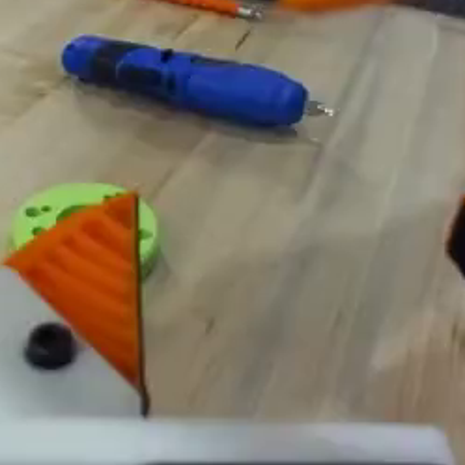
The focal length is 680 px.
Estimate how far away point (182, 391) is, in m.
0.342
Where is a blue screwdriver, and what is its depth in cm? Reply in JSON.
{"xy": [243, 92], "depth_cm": 52.7}
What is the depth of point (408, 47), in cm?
70.1
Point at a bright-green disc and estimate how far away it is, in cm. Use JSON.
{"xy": [68, 193], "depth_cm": 43.3}
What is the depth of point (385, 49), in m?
0.693
